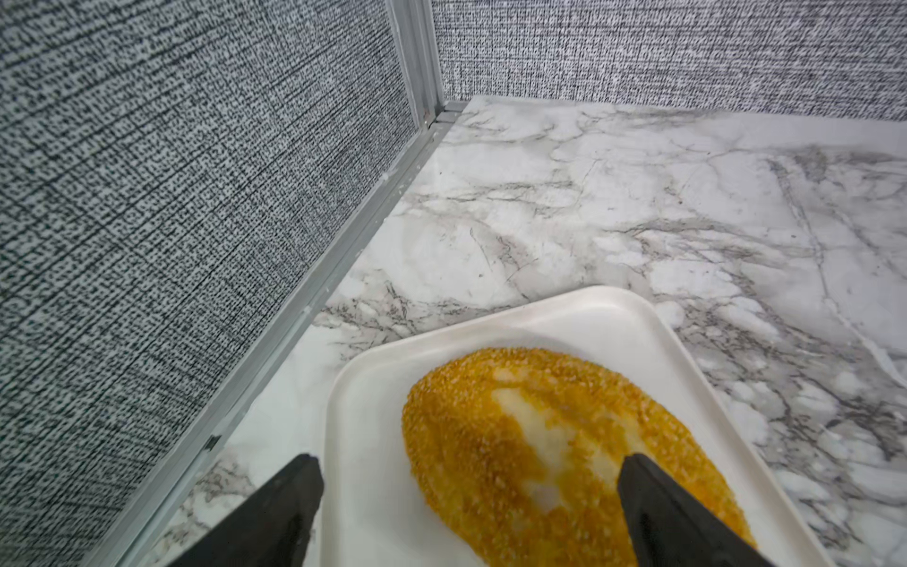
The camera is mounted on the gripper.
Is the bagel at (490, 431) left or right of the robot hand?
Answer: right
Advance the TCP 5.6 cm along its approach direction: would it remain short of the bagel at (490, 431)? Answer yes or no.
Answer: no
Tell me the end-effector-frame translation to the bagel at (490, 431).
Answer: right by 1.1 cm / down by 2.0 cm / forward by 3.0 cm
